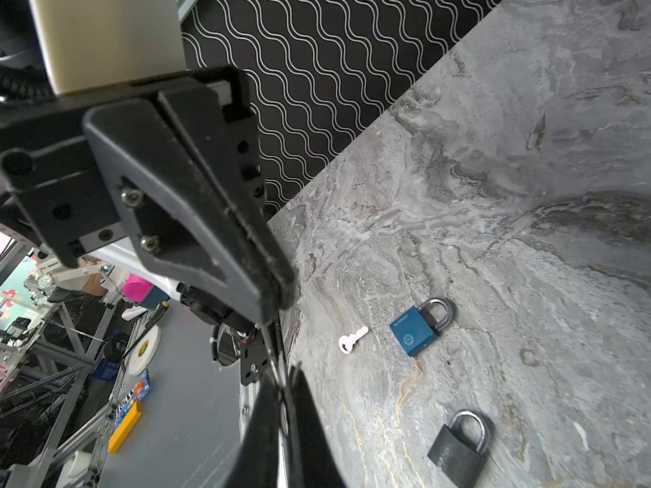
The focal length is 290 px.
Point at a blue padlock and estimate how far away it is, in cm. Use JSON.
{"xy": [414, 334], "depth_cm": 29.5}
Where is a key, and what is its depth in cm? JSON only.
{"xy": [348, 339], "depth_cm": 35.5}
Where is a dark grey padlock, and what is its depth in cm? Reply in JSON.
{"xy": [460, 460], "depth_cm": 22.3}
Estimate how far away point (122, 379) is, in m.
0.754
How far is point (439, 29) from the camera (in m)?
0.595
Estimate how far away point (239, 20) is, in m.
0.534
